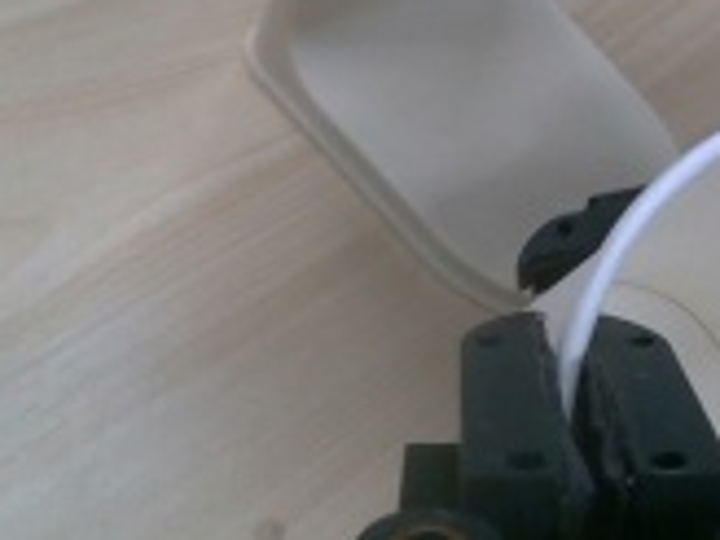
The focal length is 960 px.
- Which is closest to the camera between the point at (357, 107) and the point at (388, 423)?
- The point at (388, 423).
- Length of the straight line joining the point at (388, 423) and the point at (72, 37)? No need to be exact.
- 0.13 meters.
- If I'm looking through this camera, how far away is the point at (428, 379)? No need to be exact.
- 0.24 meters.
